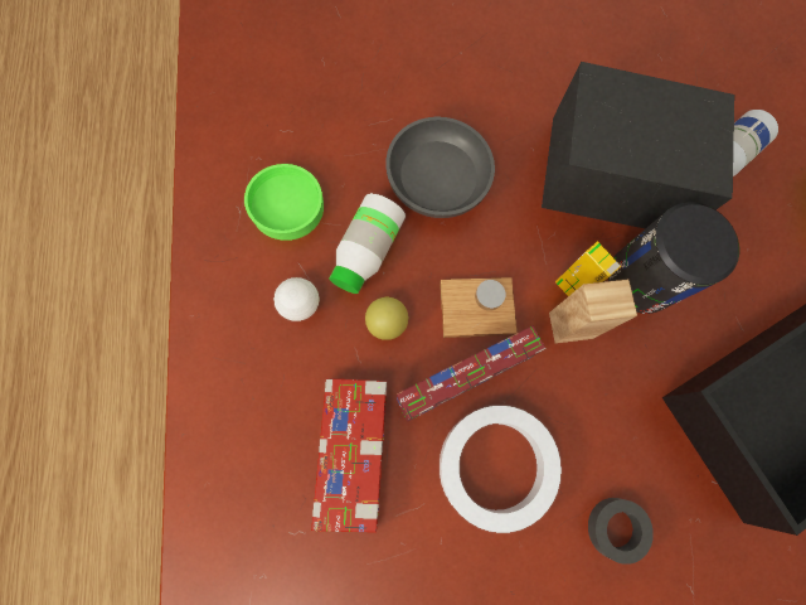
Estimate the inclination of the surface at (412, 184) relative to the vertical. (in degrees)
90°
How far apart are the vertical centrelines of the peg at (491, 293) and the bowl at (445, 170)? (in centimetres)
14 cm
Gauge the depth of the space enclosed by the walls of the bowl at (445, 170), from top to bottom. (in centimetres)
2 cm
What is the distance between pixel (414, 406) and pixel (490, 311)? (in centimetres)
13 cm
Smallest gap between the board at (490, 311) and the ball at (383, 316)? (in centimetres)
3 cm
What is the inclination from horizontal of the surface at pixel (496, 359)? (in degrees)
0°
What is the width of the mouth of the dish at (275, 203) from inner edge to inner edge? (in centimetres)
7 cm
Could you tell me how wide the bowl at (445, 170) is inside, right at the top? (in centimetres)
10 cm
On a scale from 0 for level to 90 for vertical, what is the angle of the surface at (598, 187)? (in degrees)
90°
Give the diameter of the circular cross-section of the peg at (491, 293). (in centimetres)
3 cm
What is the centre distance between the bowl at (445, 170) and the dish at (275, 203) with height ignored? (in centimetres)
16 cm
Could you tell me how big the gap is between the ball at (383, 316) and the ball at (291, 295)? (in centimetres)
4 cm
